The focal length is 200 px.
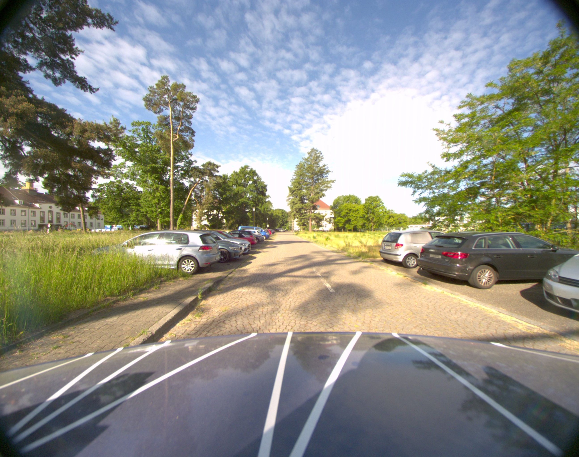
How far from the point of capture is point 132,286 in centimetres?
449

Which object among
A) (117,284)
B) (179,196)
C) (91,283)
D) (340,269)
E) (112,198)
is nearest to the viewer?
(91,283)

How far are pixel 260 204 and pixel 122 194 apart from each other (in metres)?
43.8

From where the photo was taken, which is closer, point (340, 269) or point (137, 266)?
point (137, 266)

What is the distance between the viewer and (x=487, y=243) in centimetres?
530

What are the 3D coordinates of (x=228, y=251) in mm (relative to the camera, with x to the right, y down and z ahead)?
(-2846, 966, 9300)

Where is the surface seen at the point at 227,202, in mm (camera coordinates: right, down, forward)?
(-21775, -9626, 69860)

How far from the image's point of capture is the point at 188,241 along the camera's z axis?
22.4ft

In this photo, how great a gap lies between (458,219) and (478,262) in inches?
223

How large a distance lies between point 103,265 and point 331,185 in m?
66.3

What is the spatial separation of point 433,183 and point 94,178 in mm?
15309

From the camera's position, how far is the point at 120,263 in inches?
182

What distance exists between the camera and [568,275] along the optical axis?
3.66 m

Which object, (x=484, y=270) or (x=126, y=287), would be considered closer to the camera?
(x=126, y=287)

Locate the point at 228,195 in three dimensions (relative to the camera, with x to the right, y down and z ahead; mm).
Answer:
(-21540, -12205, 70512)

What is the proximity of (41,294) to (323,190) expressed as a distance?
222 feet

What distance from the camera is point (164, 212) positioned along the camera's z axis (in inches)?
1996

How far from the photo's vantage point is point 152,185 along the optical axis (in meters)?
48.4

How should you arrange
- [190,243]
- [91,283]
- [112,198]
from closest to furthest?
[91,283]
[190,243]
[112,198]

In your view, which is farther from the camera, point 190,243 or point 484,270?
point 190,243

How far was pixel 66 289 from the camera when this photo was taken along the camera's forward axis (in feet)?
11.7

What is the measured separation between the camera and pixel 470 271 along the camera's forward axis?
5.04 m

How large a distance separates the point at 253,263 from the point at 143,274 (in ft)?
17.7
